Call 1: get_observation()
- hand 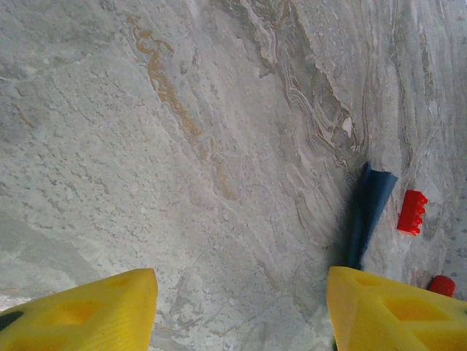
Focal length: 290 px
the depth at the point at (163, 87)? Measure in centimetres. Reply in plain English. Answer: Somewhere near 15.8 cm.
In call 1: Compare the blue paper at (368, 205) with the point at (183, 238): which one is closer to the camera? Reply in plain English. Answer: The point at (183, 238) is in front.
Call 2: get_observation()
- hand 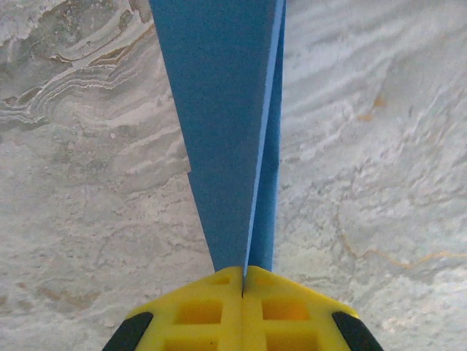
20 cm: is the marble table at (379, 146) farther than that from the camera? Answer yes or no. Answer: No.
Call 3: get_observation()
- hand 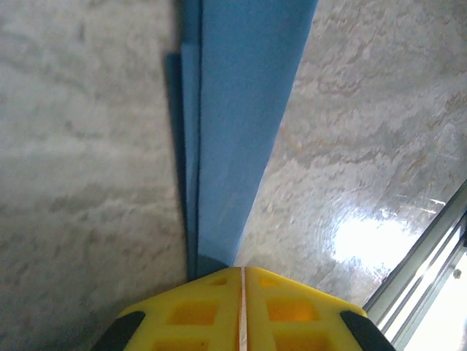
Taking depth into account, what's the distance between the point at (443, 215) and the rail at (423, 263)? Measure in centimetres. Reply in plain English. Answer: I get 4.3 cm.
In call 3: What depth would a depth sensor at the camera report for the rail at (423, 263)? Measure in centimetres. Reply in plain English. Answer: Estimated at 22.6 cm.
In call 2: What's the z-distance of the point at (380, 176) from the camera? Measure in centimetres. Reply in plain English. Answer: Estimated at 10.6 cm.
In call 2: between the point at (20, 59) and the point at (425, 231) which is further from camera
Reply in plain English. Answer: The farther one is the point at (20, 59).
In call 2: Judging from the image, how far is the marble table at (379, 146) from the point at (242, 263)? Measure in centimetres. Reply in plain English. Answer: Roughly 7.0 cm in a straight line.
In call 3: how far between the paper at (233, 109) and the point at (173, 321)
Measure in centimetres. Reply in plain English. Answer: Somewhere around 5.5 cm.
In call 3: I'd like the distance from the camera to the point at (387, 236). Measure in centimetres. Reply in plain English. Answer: It's about 16.8 cm away.
